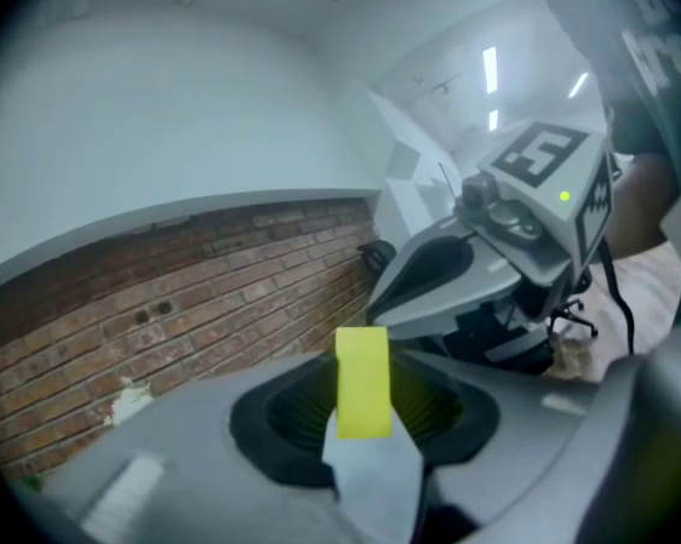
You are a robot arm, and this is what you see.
The yellow block located at (x=361, y=382) sits 0.097 metres from the camera.
The distance from the camera to the spot at (x=408, y=149) comes out to 0.933 metres.
Of the spot at (x=324, y=239) and the spot at (x=413, y=182), the one in front from the camera's view is the spot at (x=324, y=239).
The spot at (x=361, y=286) is at a depth of 0.908 metres.
A string stretched from the yellow block located at (x=361, y=382) to the spot at (x=324, y=239) would measure 0.757 metres.
The spot at (x=236, y=223) lies at roughly 0.584 metres from the camera.
The range from the camera to the spot at (x=249, y=192) is 0.499 metres.
